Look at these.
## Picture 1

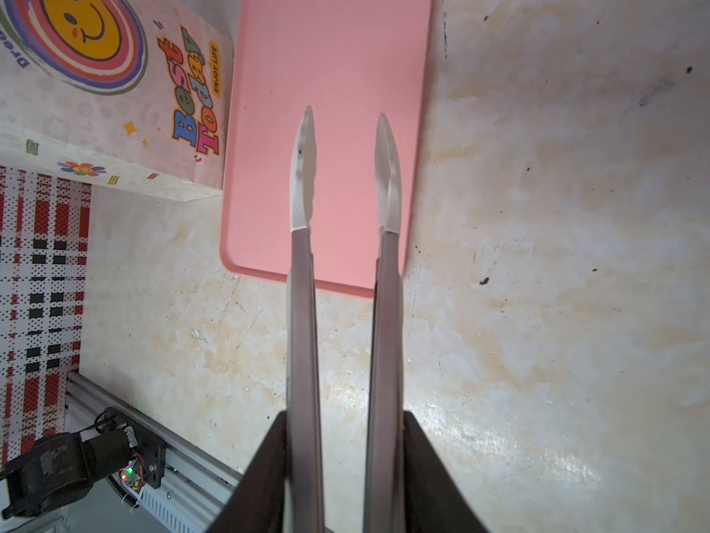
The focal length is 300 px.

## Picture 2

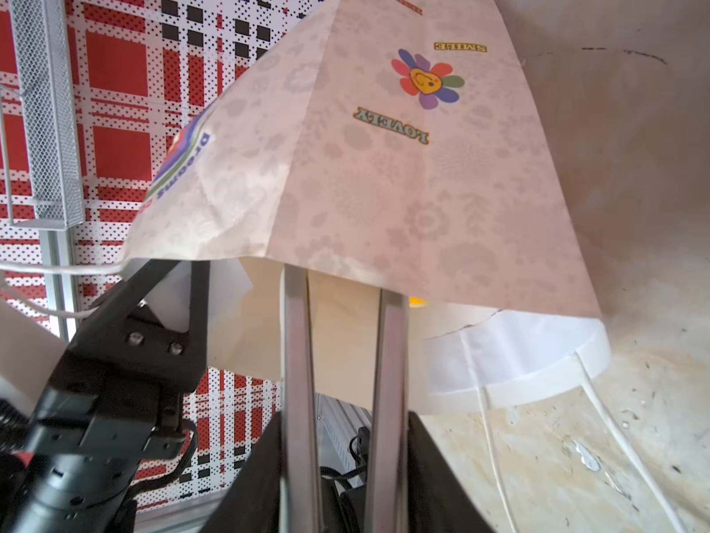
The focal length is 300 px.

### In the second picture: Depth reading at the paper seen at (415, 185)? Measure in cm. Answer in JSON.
{"answer_cm": 10.3}

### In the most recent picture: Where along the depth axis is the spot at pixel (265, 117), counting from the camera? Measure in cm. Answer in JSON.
{"answer_cm": 11.4}

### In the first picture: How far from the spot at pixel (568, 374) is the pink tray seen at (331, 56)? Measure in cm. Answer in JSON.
{"answer_cm": 36.7}

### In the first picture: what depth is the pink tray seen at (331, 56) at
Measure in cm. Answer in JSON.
{"answer_cm": 33.4}

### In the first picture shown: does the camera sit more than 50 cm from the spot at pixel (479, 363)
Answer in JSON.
{"answer": false}

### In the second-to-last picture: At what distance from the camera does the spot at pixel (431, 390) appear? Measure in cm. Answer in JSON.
{"answer_cm": 28.1}

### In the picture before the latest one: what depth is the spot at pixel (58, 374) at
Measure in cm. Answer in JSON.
{"answer_cm": 65.4}

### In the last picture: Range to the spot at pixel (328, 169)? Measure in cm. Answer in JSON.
{"answer_cm": 9.7}

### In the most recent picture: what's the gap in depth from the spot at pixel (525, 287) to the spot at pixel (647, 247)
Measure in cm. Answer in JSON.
{"answer_cm": 7.3}

